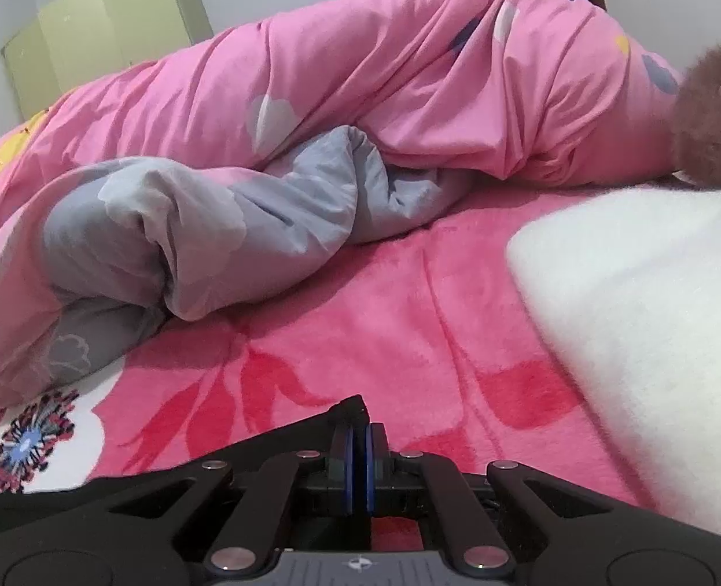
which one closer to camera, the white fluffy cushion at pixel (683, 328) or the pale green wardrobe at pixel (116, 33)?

the white fluffy cushion

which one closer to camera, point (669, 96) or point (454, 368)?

point (454, 368)

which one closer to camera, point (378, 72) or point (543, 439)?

point (543, 439)

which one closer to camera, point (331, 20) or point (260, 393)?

point (260, 393)

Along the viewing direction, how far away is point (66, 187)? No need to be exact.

241 millimetres

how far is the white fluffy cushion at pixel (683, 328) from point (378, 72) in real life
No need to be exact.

316 millimetres

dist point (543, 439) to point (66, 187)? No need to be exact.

319 millimetres

